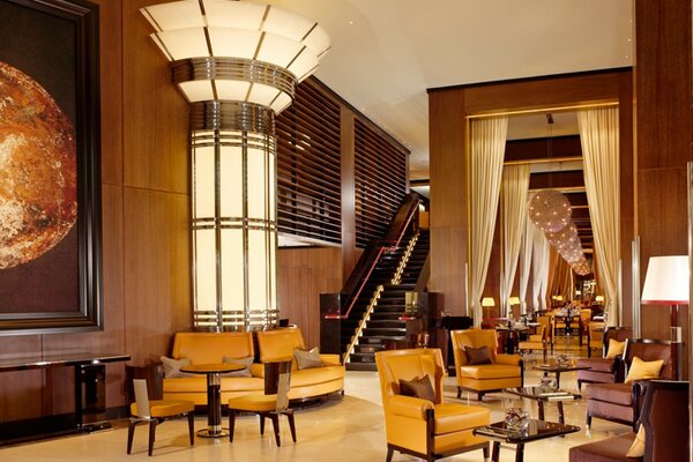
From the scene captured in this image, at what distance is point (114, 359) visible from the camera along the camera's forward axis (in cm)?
711

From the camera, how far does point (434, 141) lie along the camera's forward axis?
1254cm

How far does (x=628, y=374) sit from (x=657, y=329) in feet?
3.38

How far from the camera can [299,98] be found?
12.2 meters

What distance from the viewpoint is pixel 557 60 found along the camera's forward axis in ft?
37.5

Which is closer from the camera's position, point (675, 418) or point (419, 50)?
point (675, 418)

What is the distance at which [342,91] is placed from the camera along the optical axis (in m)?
13.6

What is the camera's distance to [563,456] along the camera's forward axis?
5922 millimetres

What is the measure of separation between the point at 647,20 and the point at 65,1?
239 inches

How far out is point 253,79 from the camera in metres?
8.59

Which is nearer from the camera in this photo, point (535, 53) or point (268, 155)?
point (268, 155)

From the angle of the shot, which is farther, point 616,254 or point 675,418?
point 616,254

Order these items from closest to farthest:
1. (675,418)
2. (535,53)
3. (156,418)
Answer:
(675,418) → (156,418) → (535,53)

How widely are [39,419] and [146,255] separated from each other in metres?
2.03

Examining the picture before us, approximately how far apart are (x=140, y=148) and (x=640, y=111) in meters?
5.44

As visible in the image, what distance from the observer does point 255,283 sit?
9086 mm

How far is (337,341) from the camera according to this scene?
12609mm

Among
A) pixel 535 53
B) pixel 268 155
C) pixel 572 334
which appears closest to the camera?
pixel 268 155

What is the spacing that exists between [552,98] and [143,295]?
7.53m

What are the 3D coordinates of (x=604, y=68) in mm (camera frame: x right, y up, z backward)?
(4139, 2602, -11875)

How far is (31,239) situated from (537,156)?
11.9m

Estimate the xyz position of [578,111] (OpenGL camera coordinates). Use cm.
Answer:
(391, 202, -1249)

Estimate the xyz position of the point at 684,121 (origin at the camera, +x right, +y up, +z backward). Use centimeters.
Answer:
(357, 115, -783)
